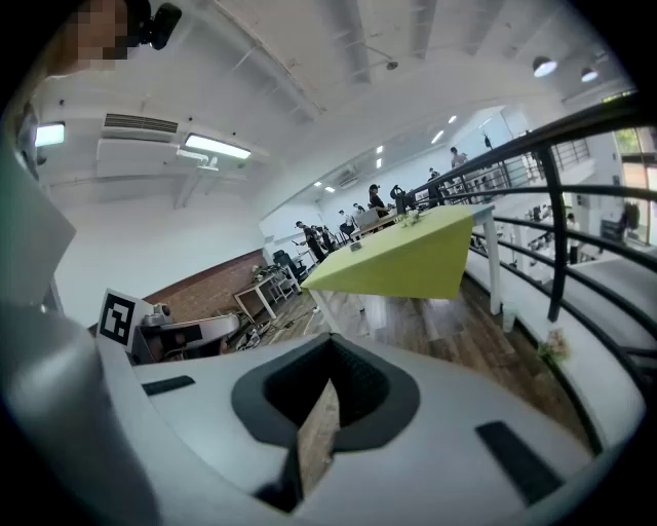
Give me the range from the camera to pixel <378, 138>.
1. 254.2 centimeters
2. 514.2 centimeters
1.
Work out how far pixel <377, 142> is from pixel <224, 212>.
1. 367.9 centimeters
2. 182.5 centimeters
1.
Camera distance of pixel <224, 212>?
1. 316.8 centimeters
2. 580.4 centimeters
1.
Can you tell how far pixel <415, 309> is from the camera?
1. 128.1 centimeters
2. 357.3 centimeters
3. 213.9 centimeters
1.
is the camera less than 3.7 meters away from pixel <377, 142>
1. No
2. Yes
2.
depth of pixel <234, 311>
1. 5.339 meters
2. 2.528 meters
2.
